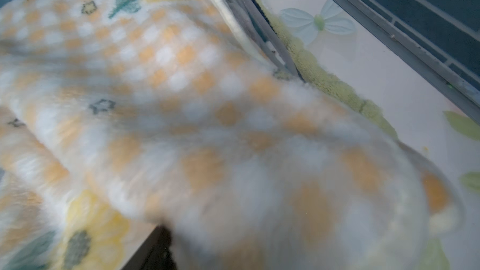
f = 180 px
The distance from the fingertips to the blanket located at (161, 88) is 9 centimetres.
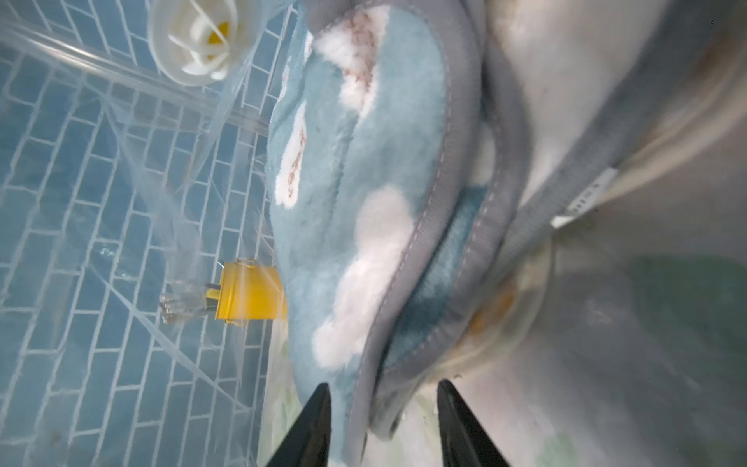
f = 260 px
The distance from the fingertips to the bear blanket located at (364, 181) is 7 centimetres.
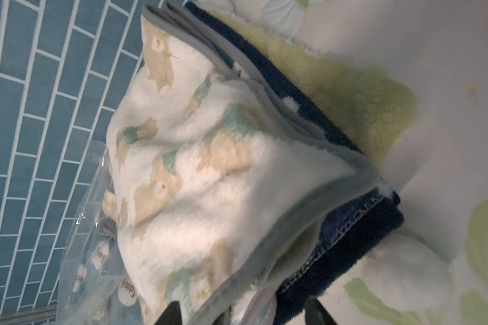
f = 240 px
The distance from the fingertips to the white bear-print blanket located at (207, 175) is 9 centimetres.
